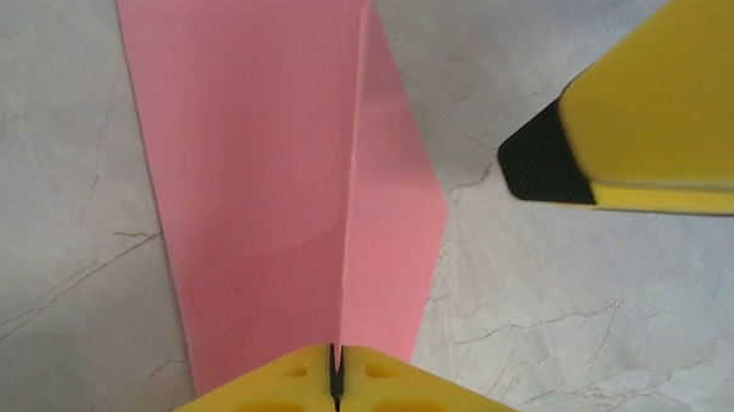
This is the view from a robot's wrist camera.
[INFO] sideways alignment to the pink paper sheet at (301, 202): 1.0 centimeters to the left
[INFO] the pink paper sheet vertical alignment error from the gripper axis, hand camera: 1.1 centimeters up
[INFO] the pink paper sheet distance from lens: 13.4 centimeters
